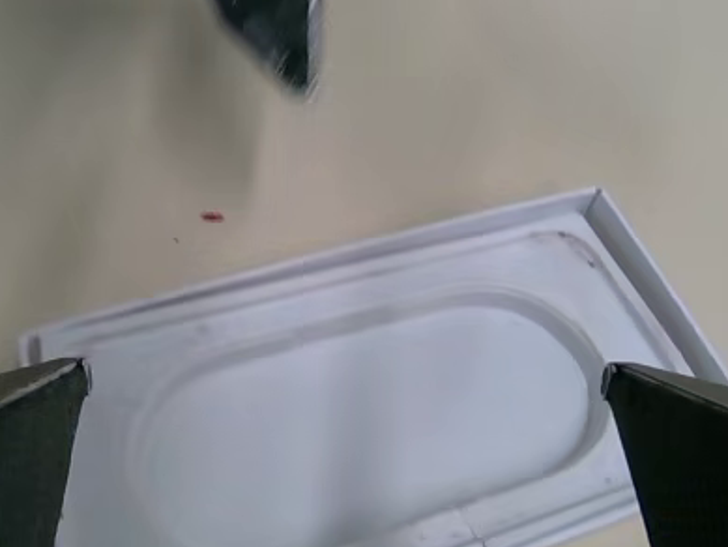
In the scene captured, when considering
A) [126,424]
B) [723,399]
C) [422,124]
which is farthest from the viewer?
[422,124]

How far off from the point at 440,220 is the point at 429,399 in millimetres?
66

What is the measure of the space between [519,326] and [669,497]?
14.0 centimetres

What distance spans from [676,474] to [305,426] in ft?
0.419

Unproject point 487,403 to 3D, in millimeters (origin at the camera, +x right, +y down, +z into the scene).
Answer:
(35, 37, 211)

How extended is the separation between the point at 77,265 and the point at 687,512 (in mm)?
194

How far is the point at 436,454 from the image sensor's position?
200 millimetres

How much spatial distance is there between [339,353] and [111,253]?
0.266ft

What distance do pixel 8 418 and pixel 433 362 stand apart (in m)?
0.157

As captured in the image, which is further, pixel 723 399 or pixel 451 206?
pixel 451 206

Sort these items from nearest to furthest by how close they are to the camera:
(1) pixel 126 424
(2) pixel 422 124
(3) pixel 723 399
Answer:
(3) pixel 723 399, (1) pixel 126 424, (2) pixel 422 124

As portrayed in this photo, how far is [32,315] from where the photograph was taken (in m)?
0.215

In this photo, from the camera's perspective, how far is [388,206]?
0.822ft

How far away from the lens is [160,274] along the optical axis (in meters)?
0.228

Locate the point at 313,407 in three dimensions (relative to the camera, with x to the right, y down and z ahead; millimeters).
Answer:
(-14, 37, 205)

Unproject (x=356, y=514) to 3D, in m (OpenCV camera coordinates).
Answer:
(-0.002, 0.062, 0.188)

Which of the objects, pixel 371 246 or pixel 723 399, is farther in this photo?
pixel 371 246

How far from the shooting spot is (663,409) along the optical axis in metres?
0.090

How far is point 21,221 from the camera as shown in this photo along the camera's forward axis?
0.235m

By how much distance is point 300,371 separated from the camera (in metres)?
0.211

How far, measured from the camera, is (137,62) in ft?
0.911

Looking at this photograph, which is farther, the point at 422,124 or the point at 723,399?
the point at 422,124

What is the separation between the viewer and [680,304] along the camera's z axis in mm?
233
